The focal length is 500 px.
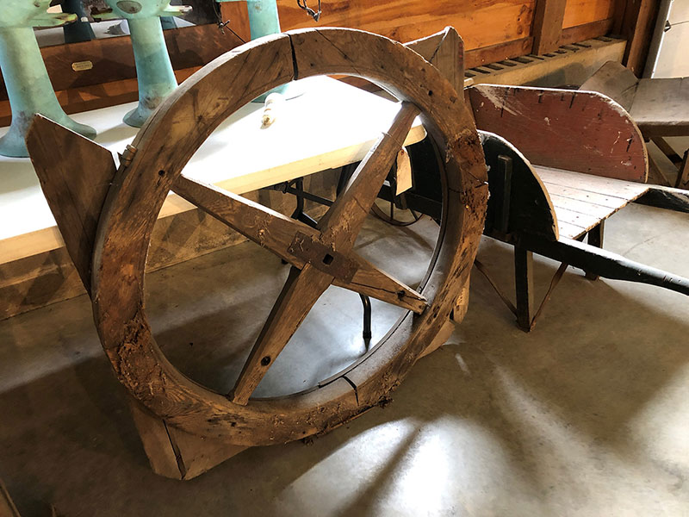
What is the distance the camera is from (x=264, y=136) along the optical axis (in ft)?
4.29

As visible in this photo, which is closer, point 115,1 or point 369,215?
point 115,1

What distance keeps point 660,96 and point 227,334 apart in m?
2.58

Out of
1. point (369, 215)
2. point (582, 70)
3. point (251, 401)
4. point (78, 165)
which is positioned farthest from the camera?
point (582, 70)

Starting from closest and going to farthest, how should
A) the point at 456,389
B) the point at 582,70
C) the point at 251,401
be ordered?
the point at 251,401
the point at 456,389
the point at 582,70

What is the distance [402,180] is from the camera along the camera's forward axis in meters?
1.46

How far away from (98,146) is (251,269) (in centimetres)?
142

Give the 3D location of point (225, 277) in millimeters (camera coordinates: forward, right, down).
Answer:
(2232, -530, 82)

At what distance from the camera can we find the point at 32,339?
1.92m

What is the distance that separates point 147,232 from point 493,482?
106 cm

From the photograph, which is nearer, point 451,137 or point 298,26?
point 451,137

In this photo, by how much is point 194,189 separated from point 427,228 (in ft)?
5.64

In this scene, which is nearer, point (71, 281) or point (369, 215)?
point (71, 281)

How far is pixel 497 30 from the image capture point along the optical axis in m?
2.97

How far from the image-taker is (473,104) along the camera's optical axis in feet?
6.70

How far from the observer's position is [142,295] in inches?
38.0

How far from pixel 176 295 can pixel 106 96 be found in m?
0.82

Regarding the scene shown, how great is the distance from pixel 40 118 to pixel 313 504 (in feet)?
3.50

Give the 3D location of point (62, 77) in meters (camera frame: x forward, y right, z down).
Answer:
(1.70, -0.95, -0.61)

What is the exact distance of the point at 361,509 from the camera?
4.18 feet

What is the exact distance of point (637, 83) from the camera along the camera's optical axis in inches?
112

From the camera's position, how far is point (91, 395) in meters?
1.66

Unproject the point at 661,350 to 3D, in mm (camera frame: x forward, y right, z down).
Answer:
(1703, 1072, 311)
